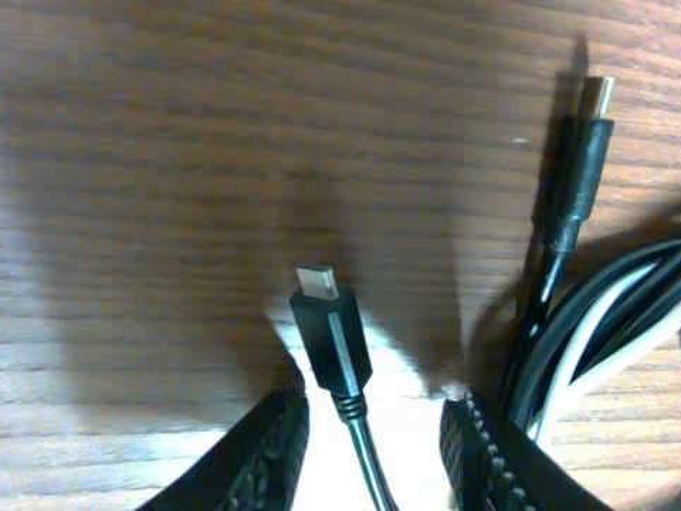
From the camera's point of view, which is nearer: the spot at pixel <268, 176> or the spot at pixel <583, 403>? -> spot at pixel <268, 176>
How much distance separates the camera from the spot at pixel <522, 68> in cm? Digits only. -> 7.8
I need the actual distance from the spot at pixel <268, 176> to the spot at pixel <583, 403>, not the on-screen one. Report lengths in cm. Digits only. -> 9.5
Depth of the spot at pixel <656, 58> from the viewer in cm? Digits only. -> 8.1
distance from camera to the spot at pixel <634, 251> in cm? Digits only. -> 9.3
How far does the spot at pixel <458, 413> lie from the point of view of this shot in cm? Digits only. -> 9.3
